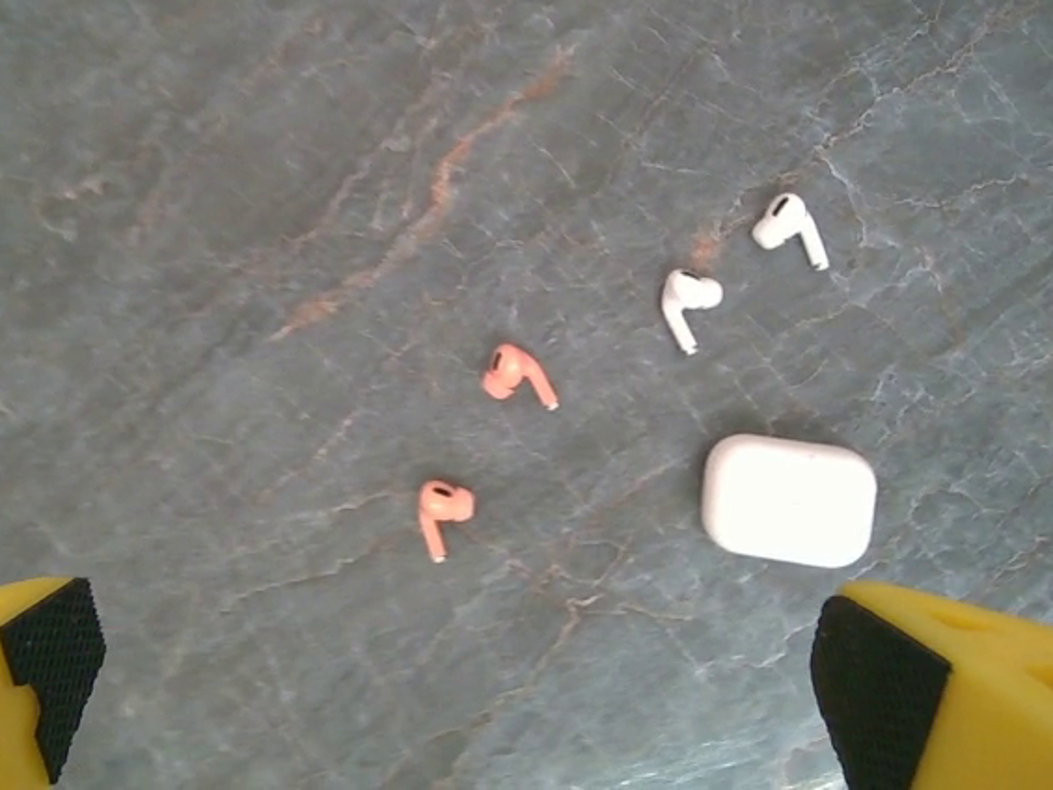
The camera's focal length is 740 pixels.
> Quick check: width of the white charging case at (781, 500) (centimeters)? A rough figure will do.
approximately 6 cm
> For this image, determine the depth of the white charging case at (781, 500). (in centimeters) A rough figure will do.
approximately 27 cm
